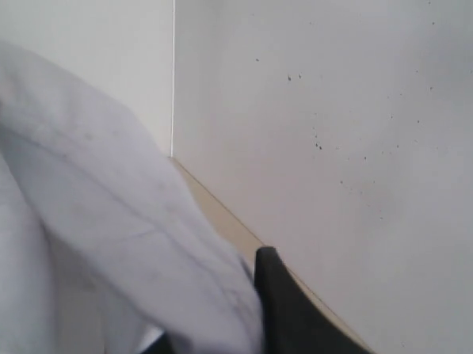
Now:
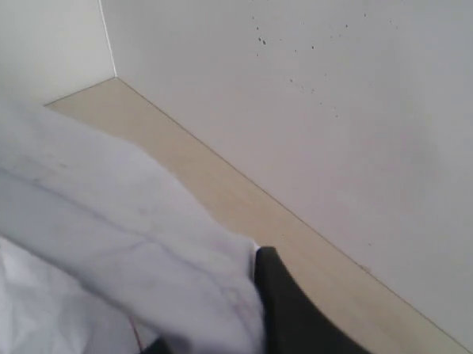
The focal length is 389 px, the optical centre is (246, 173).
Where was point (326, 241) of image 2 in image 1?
[355, 337]
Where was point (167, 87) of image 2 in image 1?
[219, 171]
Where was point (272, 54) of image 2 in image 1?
[327, 158]
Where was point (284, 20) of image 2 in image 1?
[341, 133]
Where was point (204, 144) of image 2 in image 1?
[244, 226]
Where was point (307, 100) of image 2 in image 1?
[354, 200]
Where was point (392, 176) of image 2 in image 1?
[429, 279]
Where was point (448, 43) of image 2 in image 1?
out of view
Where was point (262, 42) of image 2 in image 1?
[319, 147]
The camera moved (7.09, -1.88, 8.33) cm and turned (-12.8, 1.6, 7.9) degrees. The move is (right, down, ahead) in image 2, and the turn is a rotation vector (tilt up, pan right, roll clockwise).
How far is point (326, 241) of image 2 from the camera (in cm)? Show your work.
In image 1: (355, 337)
Lens distortion: small
Corrected for the turn = (355, 337) rotated by (12.8, -1.6, -7.9) degrees = (351, 227)
Disparity in x = 351 - 326 = 25 px
Pixels from centre = 351 - 246 = 105 px
Depth = (focal length * move right - pixels from centre * move ahead) / disparity = (389 * 7.09 - 105 * 8.33) / 25 = (2758.01 - 874.65) / 25 = 1883.36 / 25 = 75.3 cm
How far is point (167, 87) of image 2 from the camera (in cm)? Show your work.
In image 1: (219, 171)
Lens distortion: small
Corrected for the turn = (219, 171) rotated by (12.8, -1.6, -7.9) degrees = (201, 87)
Disparity in x = 201 - 167 = 34 px
Pixels from centre = 201 - 246 = -45 px
Depth = (focal length * move right - pixels from centre * move ahead) / disparity = (389 * 7.09 - (-45) * 8.33) / 34 = (2758.01 - (-374.85)) / 34 = 3132.86 / 34 = 92.1 cm
